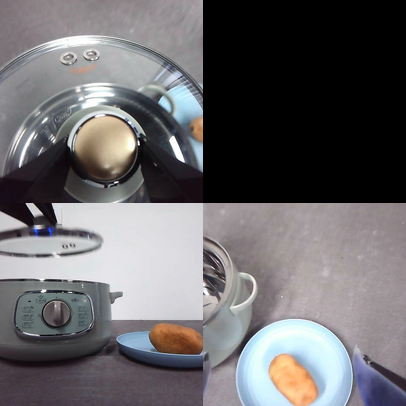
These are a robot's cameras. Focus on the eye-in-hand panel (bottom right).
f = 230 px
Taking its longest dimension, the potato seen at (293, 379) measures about nine centimetres.
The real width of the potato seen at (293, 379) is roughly five centimetres.
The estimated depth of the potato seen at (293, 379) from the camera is thirty-five centimetres.
